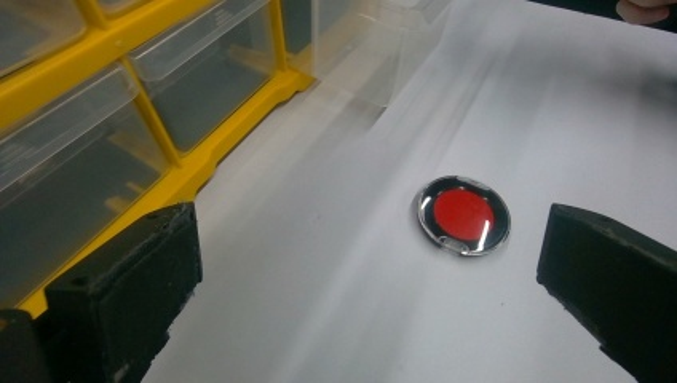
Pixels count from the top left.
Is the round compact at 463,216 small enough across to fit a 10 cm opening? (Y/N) Y
